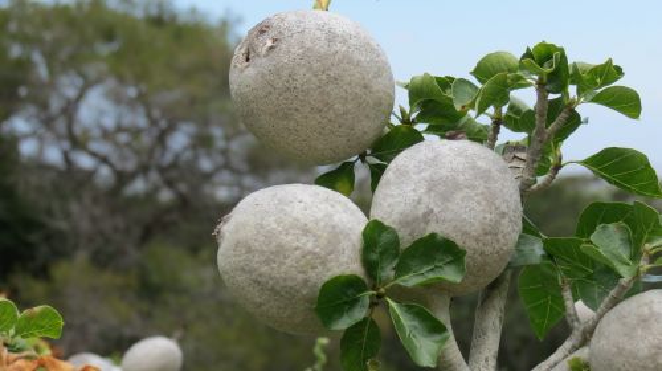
<question>What would you say the width of the round white fruit located at (311,85) is in centimeters? No need to be exact. Write numbers in words.</question>
<answer>seven centimetres</answer>
<question>need width of the green leaf located at (542,297)
Give it in centimeters. No need to be exact. Write numbers in words.</question>
<answer>two centimetres</answer>
<question>The round white fruit located at (311,85) — depth in centimeters? No need to be exact. Write numbers in words.</question>
<answer>sixty-six centimetres</answer>
<question>What size is the green leaf located at (542,297) along its longest edge in centimeters? No need to be exact. Write numbers in words.</question>
<answer>three centimetres</answer>
<question>What's the length of the vector from the brown branch located at (569,306) to the branch located at (536,139) in centimeters? No need to be exact. Write numbers in words.</question>
<answer>eight centimetres</answer>
